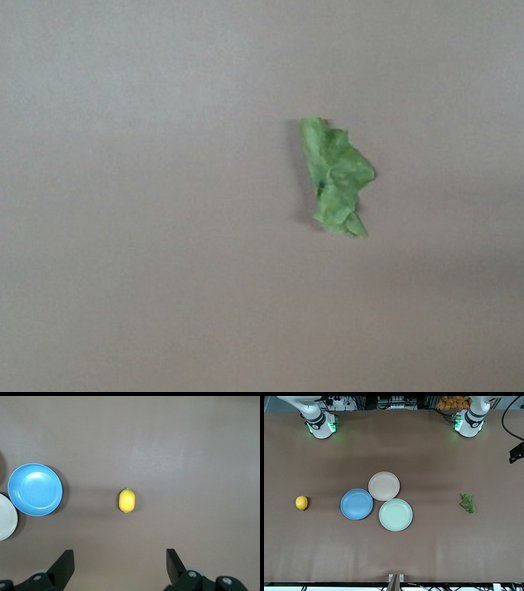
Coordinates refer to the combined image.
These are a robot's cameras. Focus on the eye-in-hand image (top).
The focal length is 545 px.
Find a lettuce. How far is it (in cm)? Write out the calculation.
Position in the image: (336, 176)
Edges: (331, 124), (353, 237)
Apparent span = sqrt((353 - 331)^2 + (237 - 124)^2) = 115 px
Real span: about 12.8 cm
Distance = focal length * real span / apparent span = 545 * 12.8 / 115 = 60.7 cm
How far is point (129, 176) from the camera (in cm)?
62.1
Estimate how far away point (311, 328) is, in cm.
65.1
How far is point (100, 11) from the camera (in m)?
0.59
